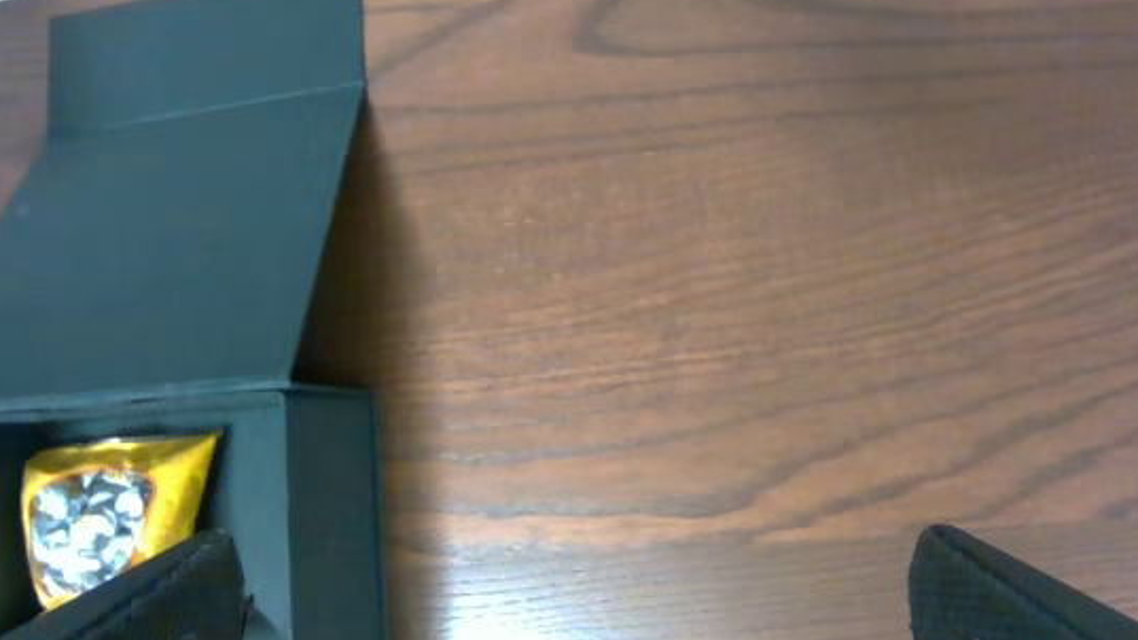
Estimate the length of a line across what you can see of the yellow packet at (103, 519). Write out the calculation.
Real span ~ 8.7 cm
Opposite edges: (23, 533), (201, 502)
Span in the image = sqrt((201 - 23)**2 + (533 - 502)**2) = 181 px
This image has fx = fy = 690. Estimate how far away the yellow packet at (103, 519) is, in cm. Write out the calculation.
Distance = focal length * real span / span in the image = 690 * 8.7 / 181 = 33.2 cm
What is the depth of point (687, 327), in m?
0.33
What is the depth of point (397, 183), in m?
0.36
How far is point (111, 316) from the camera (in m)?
0.31
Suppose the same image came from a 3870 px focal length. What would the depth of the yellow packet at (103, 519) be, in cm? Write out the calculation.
Distance = focal length * real span / span in the image = 3870 * 8.7 / 181 = 186.0 cm
